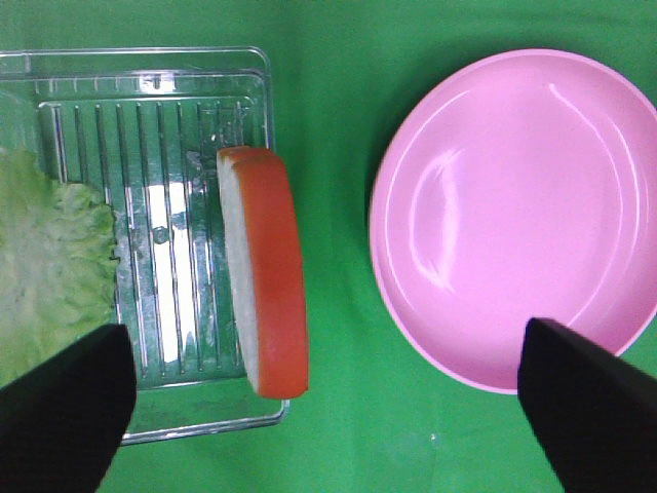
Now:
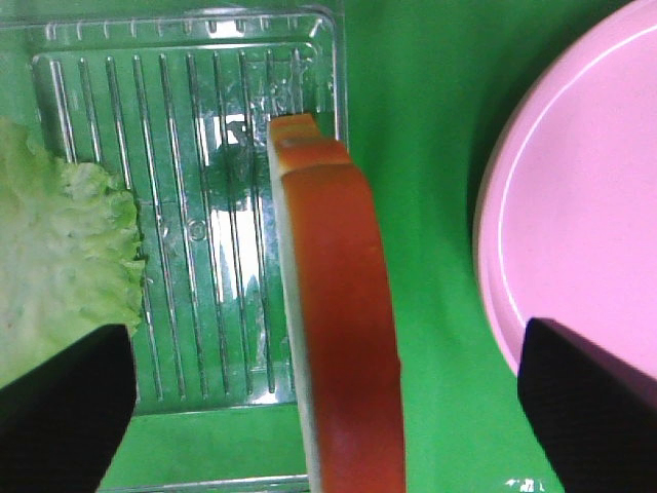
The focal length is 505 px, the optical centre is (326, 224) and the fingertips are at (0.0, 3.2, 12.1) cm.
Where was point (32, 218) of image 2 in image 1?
[34, 222]
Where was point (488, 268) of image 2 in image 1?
[377, 246]
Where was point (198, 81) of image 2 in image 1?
[165, 123]
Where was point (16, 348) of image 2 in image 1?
[20, 320]
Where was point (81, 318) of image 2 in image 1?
[65, 304]
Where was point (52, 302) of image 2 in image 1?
[45, 289]
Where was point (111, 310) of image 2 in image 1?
[88, 300]
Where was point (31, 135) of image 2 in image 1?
[36, 159]
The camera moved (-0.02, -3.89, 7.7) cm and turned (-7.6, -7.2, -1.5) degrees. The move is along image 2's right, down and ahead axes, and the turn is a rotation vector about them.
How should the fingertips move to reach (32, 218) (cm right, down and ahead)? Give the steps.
Match in image 1: (34, 222)
Lens distortion: small
Corrected for the turn = (34, 222) rotated by (7.6, 7.2, 1.5) degrees = (112, 150)
Parallax in x = 112 - 32 = 80 px
Pixels from centre = 112 - 326 = -214 px
Depth = (focal length * move right - pixels from centre * move ahead) / parallax = (505 * (-0.02) - (-214) * 7.7) / 80 = (-10.1 - (-1647.8)) / 80 = 1637.7 / 80 = 20.5 cm
Right of the camera = (x - centre x) * depth / focal length = (32 - 326) * 20.5 / 505 = -11.9 cm
Down from the camera = (y - centre y) * depth / focal length = (218 - 224) * 20.5 / 505 = -0.2 cm
From the fingertips = (right, down, depth) - fingertips = (-11.9, -0.2, 20.5) - (0.0, 3.2, 12.1) = (-11.9, -3.4, 8.4) cm
Between the fingers? no
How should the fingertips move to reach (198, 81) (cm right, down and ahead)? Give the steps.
Match in image 1: (165, 123)
Lens distortion: small
Corrected for the turn = (165, 123) rotated by (7.6, 7.2, 1.5) degrees = (232, 52)
Parallax in x = 232 - 198 = 34 px
Pixels from centre = 232 - 326 = -94 px
Depth = (focal length * move right - pixels from centre * move ahead) / parallax = (505 * (-0.02) - (-94) * 7.7) / 34 = (-10.1 - (-723.8)) / 34 = 713.7 / 34 = 21.0 cm
Right of the camera = (x - centre x) * depth / focal length = (198 - 326) * 21.0 / 505 = -5.3 cm
Down from the camera = (y - centre y) * depth / focal length = (81 - 224) * 21.0 / 505 = -5.9 cm
From the fingertips = (right, down, depth) - fingertips = (-5.3, -5.9, 21.0) - (0.0, 3.2, 12.1) = (-5.3, -9.1, 8.9) cm
Between the fingers? no
